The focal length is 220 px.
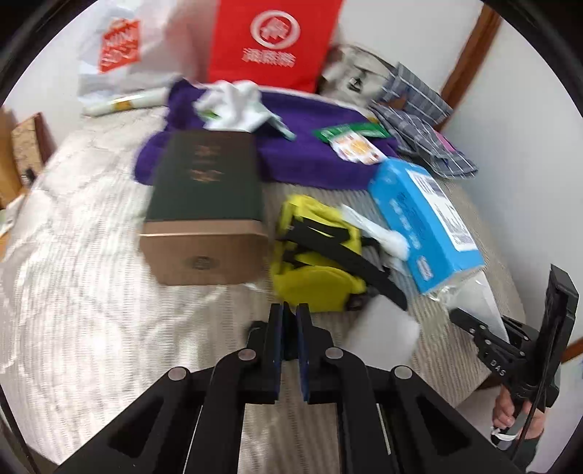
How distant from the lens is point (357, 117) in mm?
353

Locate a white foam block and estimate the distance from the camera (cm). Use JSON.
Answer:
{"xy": [379, 328], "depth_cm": 14.6}

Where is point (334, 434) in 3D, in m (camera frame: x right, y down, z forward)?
(0.034, 0.135, 0.124)

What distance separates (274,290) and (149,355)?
10.9cm

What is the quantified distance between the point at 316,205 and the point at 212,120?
0.166 m

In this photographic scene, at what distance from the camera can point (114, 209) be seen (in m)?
0.173

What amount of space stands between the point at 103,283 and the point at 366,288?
21.8 centimetres

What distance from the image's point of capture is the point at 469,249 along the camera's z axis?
0.601 ft

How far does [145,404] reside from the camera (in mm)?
47

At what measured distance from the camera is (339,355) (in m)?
0.075

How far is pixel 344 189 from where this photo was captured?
262mm

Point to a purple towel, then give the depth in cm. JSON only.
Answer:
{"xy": [302, 146], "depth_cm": 28.7}

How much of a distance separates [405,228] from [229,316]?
0.646ft

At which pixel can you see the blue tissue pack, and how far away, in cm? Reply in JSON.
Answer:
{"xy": [426, 222], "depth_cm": 19.0}

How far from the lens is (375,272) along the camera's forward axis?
0.600ft

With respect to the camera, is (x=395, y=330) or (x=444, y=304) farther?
(x=444, y=304)

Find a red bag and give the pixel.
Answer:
(273, 40)

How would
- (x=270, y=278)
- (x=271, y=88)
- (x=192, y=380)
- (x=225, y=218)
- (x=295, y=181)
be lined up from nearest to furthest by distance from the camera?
1. (x=192, y=380)
2. (x=225, y=218)
3. (x=270, y=278)
4. (x=295, y=181)
5. (x=271, y=88)

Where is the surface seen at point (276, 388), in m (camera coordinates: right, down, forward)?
(-0.004, 0.044, 0.064)

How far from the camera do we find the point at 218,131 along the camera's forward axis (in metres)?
0.168

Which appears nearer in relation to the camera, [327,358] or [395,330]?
[327,358]
